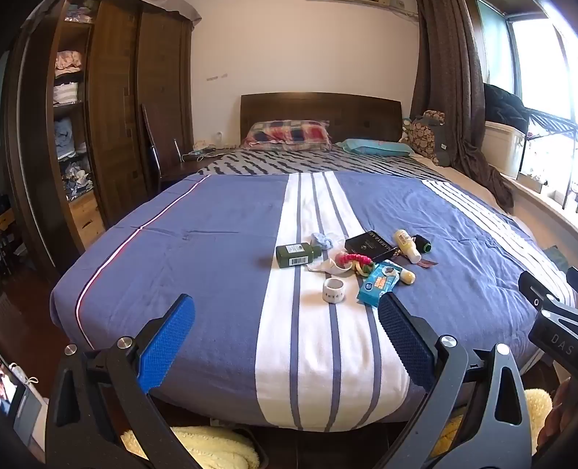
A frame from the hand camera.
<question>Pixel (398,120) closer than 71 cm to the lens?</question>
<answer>nope</answer>
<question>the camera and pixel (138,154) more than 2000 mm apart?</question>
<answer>nope</answer>
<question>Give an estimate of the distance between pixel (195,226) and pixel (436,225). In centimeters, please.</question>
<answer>roughly 64.5 cm</answer>
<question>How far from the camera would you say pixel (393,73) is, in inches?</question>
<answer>59.0 in, roughly.</answer>
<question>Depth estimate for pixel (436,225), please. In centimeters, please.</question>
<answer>Maybe 52.7 cm.</answer>
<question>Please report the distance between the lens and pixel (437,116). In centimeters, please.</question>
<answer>Roughly 133.4 cm from the viewpoint.</answer>
